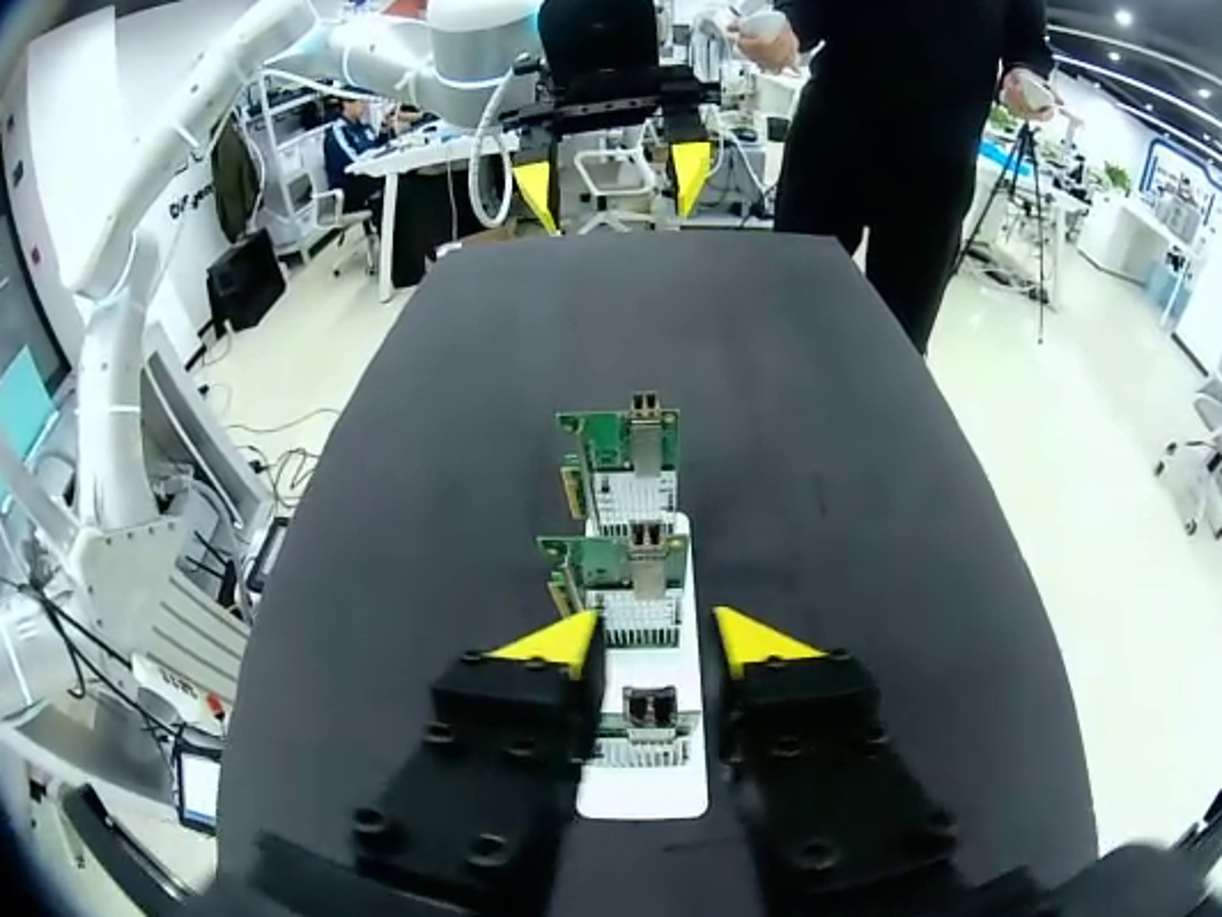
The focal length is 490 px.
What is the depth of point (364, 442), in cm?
44.0
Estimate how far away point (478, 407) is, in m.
0.469
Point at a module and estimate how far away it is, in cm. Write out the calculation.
Position in the image: (621, 476)
Endpoints: (563, 467), (676, 462)
Apparent size = √((676 − 563)² + (467 − 462)²) = 113 px
Physical size ≈ 6.6 cm
Distance from the camera = focal length × physical size / apparent size = 490 × 6.6 / 113 = 28.6 cm
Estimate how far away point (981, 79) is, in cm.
56.7
